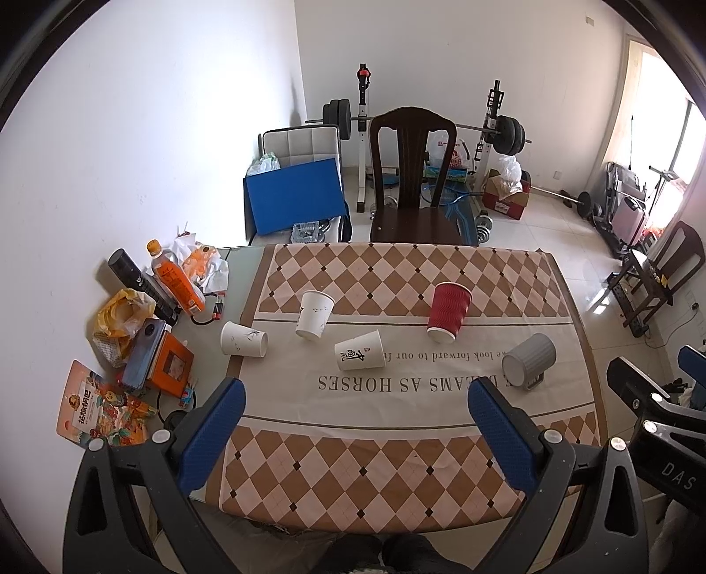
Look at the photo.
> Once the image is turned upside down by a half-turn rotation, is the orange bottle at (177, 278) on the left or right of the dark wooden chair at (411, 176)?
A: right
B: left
A: right
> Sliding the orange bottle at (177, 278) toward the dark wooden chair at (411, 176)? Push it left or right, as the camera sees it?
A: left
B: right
B: right
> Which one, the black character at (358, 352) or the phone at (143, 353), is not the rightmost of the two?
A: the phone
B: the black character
A: the phone
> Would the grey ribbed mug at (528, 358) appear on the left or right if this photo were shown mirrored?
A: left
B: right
A: left
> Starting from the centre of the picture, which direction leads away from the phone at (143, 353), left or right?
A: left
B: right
B: right
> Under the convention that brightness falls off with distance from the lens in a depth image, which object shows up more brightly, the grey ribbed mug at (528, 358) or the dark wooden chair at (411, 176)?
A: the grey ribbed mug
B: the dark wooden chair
A: the grey ribbed mug
